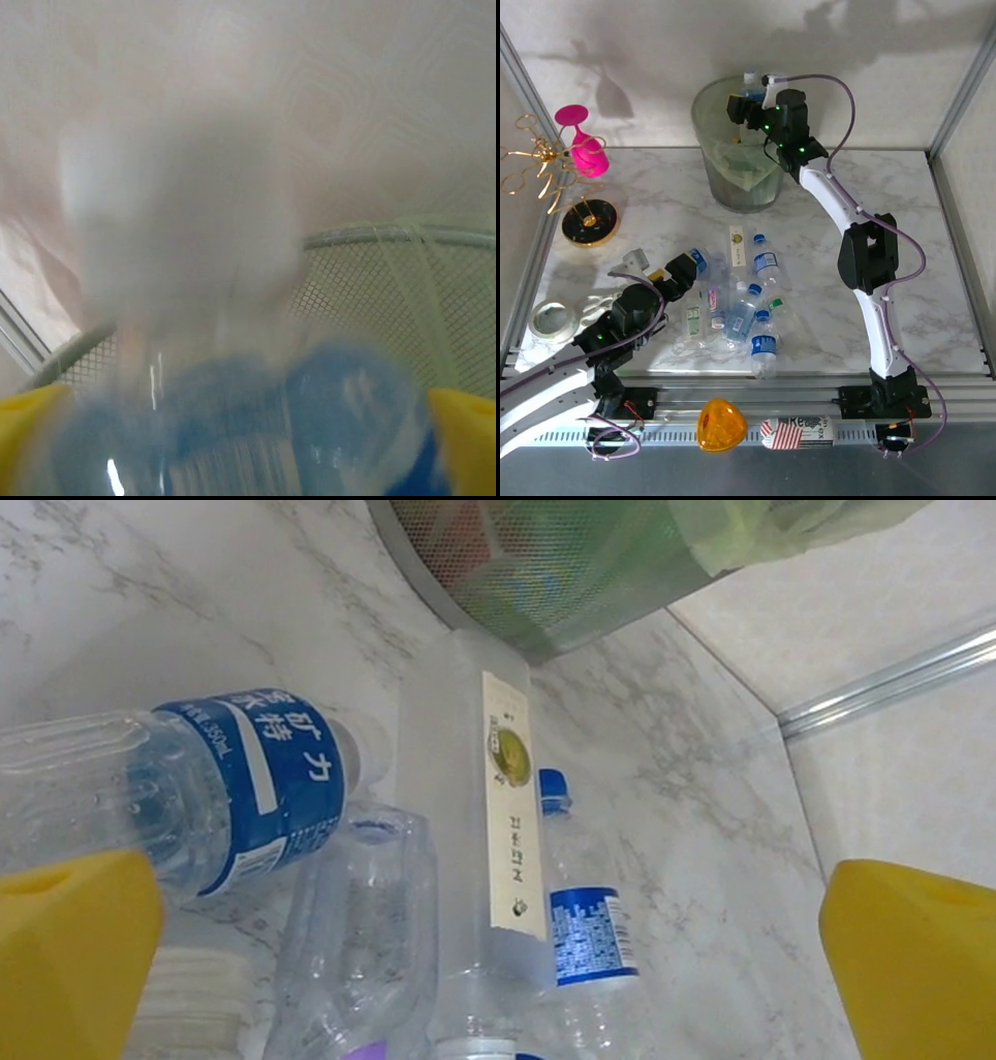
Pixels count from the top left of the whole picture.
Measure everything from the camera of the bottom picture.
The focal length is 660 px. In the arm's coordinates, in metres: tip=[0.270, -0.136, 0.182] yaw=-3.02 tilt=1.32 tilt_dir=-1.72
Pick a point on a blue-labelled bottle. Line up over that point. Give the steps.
Blue-labelled bottle: at (250, 781)
Going straight down, the gripper lands at: (49, 1045)
Error right in the picture ≈ 0.008 m
Error up in the picture ≈ 0.067 m
Picture right, in the arm's axes = (cos(yaw), sin(yaw)) = (cos(-3.02), sin(-3.02)) = (-0.993, -0.121)
Picture up, in the arm's axes = (-sin(yaw), cos(yaw)) = (0.121, -0.993)
Move = error right × picture right + error up × picture up = 0.008 × (-0.993, -0.121) + 0.067 × (0.121, -0.993) = (0.000, -0.067) m
Goal = tip + move = (0.270, -0.136) + (0.000, -0.067) = (0.270, -0.203) m
Distance to move = √(0.000² + (-0.067)²) = 0.067 m
Already lined up (within 0.02 m)? 0.067 ≥ 0.02, so no
